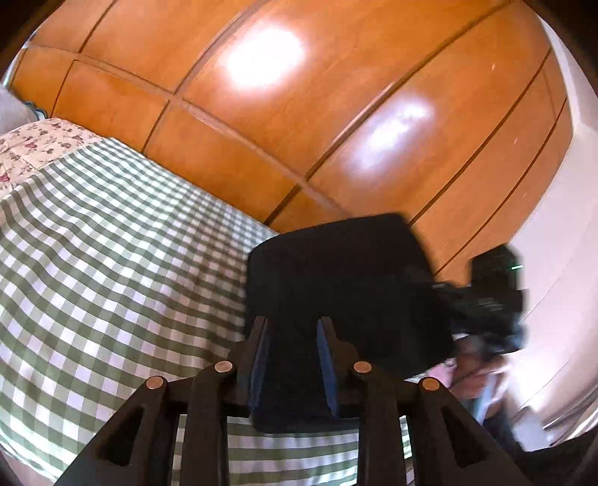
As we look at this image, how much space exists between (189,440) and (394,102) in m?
0.645

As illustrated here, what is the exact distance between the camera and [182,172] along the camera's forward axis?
0.459 meters

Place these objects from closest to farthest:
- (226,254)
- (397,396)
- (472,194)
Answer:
1. (397,396)
2. (226,254)
3. (472,194)

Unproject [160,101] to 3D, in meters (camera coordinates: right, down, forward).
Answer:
(-0.288, -0.337, 0.342)

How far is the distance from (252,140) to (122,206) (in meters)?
0.312

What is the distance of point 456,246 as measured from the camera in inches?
32.44

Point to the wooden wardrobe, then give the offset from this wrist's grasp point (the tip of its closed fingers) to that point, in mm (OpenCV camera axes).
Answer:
[299,112], offset (10, -356, 303)

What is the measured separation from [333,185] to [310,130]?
15.9 centimetres

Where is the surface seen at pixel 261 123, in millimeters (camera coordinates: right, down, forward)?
(-74, -293, 435)

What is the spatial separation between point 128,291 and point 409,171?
68.9cm

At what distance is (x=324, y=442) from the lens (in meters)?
0.227

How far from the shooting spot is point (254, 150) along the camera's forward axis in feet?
1.547

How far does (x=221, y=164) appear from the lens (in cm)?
47.2

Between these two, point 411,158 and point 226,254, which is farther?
point 411,158

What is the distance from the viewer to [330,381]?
7.6cm

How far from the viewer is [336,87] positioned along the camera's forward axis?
402mm

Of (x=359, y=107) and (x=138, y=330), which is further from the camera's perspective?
(x=359, y=107)

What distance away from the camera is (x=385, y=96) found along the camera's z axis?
1.384 feet

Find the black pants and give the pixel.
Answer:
(348,284)

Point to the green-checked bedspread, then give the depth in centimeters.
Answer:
(112, 262), 20.4 centimeters
